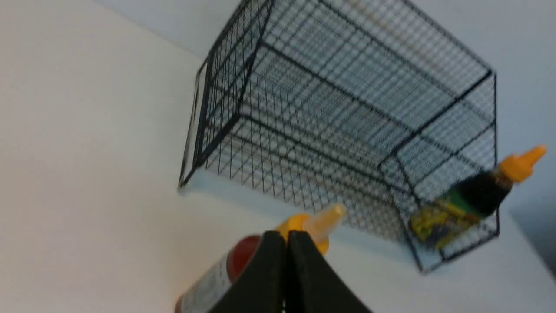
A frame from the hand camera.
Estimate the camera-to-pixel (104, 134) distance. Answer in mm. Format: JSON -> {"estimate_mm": 377}
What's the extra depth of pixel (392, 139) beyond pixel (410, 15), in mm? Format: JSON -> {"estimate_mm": 142}
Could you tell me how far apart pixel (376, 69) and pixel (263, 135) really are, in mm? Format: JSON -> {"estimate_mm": 211}
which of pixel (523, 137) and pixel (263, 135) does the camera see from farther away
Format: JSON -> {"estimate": "pixel (523, 137)"}
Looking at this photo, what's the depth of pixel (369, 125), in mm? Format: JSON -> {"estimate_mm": 674}
